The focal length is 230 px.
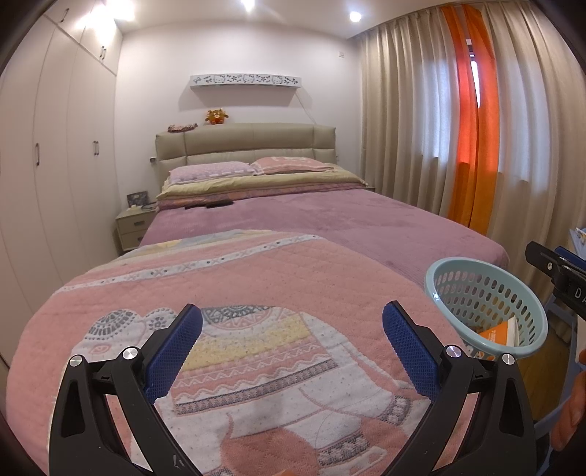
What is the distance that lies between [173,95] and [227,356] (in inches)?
94.56

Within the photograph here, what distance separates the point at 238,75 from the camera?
5.704 feet

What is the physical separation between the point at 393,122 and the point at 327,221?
1.714 m

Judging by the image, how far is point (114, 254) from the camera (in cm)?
154.0

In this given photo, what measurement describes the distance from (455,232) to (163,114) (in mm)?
2554

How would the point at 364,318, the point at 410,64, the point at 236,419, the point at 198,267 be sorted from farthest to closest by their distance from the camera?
the point at 410,64
the point at 198,267
the point at 364,318
the point at 236,419

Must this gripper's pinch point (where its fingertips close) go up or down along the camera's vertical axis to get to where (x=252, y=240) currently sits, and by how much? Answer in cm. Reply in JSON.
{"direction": "up", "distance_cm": 3.9}

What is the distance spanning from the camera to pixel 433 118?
1.517m

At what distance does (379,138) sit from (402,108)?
495 mm

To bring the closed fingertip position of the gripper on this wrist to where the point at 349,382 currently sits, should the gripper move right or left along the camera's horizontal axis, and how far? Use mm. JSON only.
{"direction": "right", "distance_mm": 45}

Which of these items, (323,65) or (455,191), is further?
(323,65)

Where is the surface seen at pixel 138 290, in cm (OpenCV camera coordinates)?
(-20.8, 6.5, 24.6)

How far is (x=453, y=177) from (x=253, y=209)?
1.629 meters

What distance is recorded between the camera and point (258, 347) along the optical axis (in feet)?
0.619

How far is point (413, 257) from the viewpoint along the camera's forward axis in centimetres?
74.2

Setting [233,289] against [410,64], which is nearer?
[233,289]

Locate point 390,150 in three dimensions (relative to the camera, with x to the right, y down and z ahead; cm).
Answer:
(104.0, -98.4, 211.5)

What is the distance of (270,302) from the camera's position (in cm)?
24.5

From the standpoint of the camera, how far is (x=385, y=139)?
2172mm

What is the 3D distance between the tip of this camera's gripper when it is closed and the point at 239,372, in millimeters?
93

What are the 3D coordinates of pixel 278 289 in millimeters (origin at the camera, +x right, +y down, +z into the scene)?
(-19, 56, 266)

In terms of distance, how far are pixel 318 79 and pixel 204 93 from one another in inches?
50.88

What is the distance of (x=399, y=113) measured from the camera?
1.814 m

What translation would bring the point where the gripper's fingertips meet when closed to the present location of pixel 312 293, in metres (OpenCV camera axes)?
(0.022, 0.025, 0.127)

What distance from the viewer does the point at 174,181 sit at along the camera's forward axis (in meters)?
1.440

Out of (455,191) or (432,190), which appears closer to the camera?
(455,191)

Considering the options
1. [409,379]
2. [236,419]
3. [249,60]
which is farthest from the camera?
[249,60]
